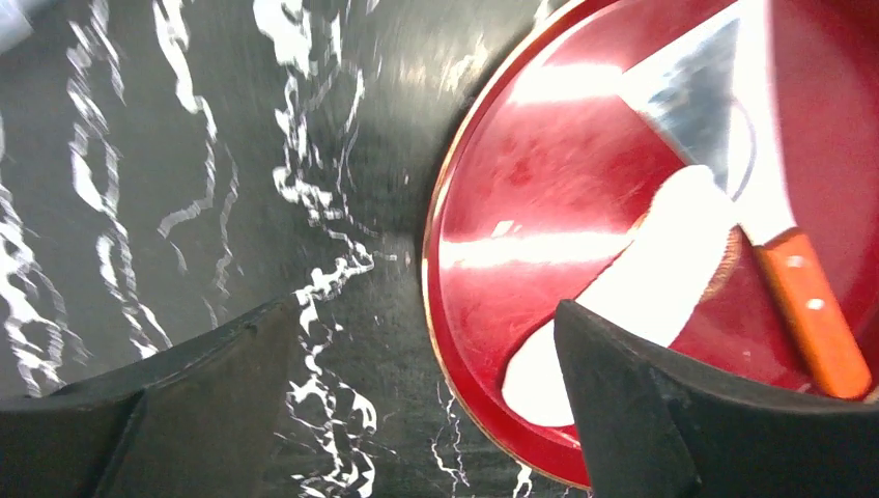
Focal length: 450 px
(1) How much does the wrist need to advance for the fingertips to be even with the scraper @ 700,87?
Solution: approx. 13.5 centimeters
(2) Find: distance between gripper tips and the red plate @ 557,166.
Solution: approx. 13.2 centimeters
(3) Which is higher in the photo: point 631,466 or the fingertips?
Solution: the fingertips
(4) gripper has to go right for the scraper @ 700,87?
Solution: yes
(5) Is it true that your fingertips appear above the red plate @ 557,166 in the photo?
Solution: no
